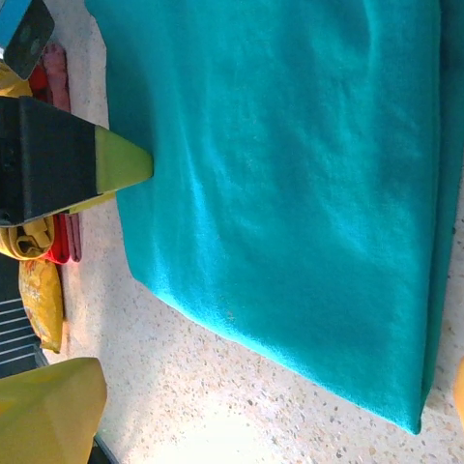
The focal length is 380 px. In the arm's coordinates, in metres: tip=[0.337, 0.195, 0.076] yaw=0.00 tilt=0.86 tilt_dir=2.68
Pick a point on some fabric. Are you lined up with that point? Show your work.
Fabric: pixel (301, 125)
Where the gripper would land if it went straight down: (394, 321)
Gap right in the picture ≈ -0.038 m
Gap up in the picture ≈ 0.071 m
Picture right, in the arm's axes = (cos(yaw), sin(yaw)) = (cos(0.00), sin(0.00)) = (1.000, 0.000)
Picture up, in the arm's axes = (-sin(yaw), cos(yaw)) = (0.000, 1.000)
Move = gap right × picture right + gap up × picture up = -0.038 × (1.000, 0.000) + 0.071 × (0.000, 1.000) = (-0.038, 0.071) m
Goal = tip + move = (0.337, 0.195) + (-0.038, 0.071) = (0.299, 0.266) m
Distance to move = √((-0.038)² + 0.071²) = 0.081 m
Lined up (within 0.02 m)? 0.081 ≥ 0.02, so no
